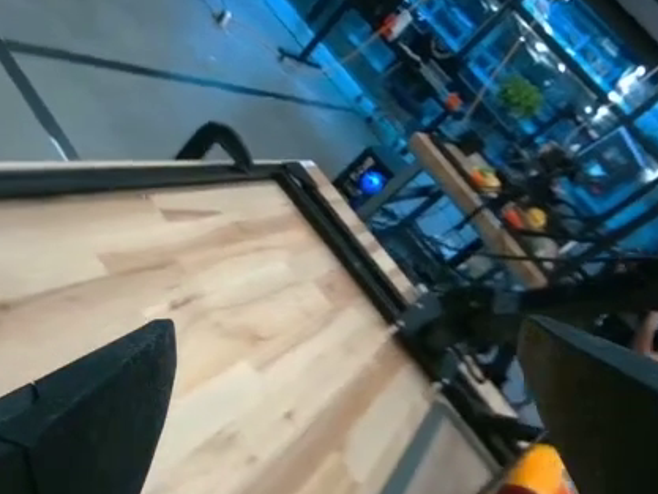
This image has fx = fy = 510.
The spot at pixel (201,92) sits 308 cm from the camera.
The camera sees the spot at pixel (270,153) at a depth of 325 cm.
Between the spot at pixel (467,272) and the spot at pixel (115,335), the one that comes first in depth is the spot at pixel (115,335).
The nearer to the camera, of the spot at pixel (616,41) and the spot at pixel (51,327), is the spot at pixel (51,327).
